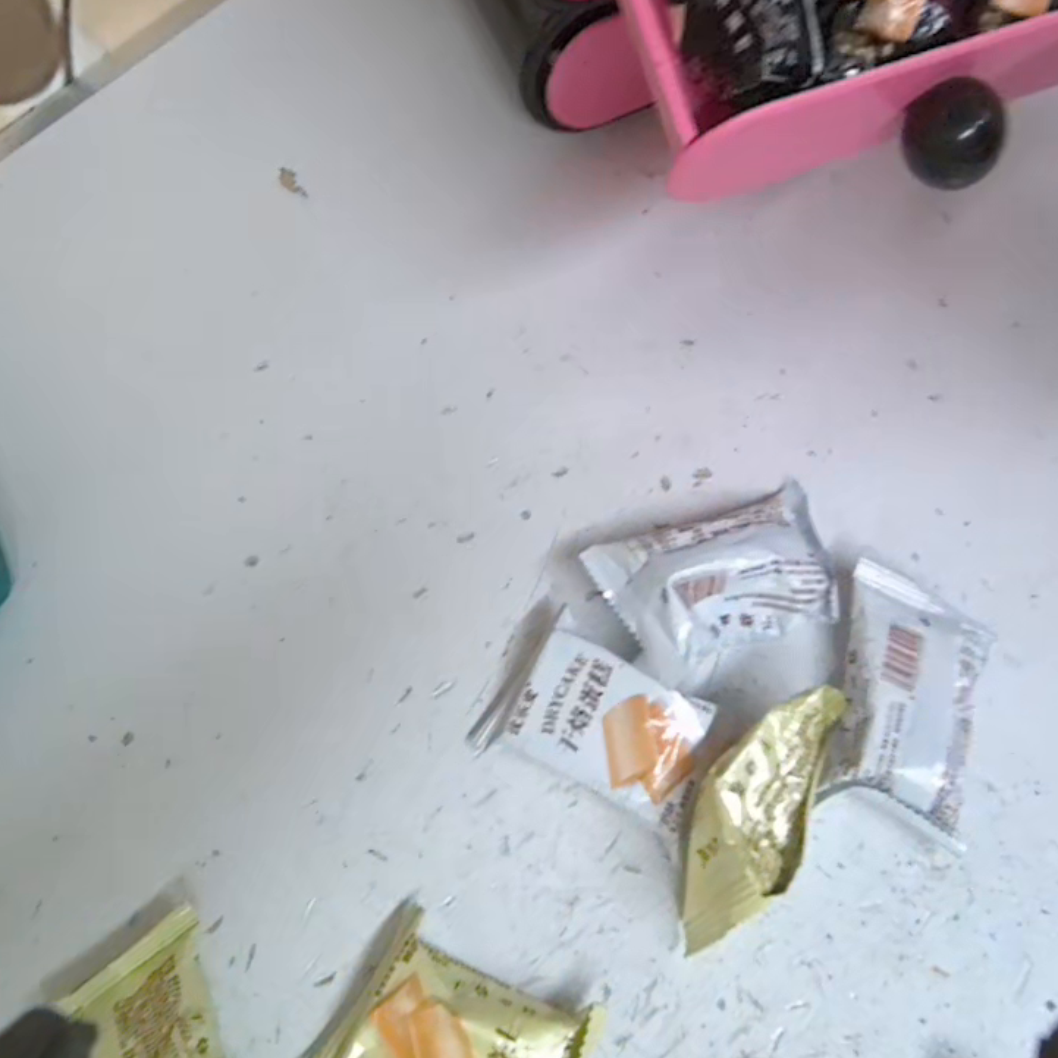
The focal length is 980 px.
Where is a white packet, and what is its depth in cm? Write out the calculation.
Pixel: (914, 640)
Edges: (889, 801), (925, 589)
Apparent size = √((925 - 889)² + (801 - 589)²) = 215 px
True size ≈ 7.0 cm
Depth = focal length · true size / apparent size = 980 · 7.0 / 215 = 31.9 cm
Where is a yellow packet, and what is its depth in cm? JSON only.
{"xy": [454, 1044], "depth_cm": 28.5}
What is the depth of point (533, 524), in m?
0.37
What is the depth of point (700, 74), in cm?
29.9
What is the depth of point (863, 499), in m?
0.37
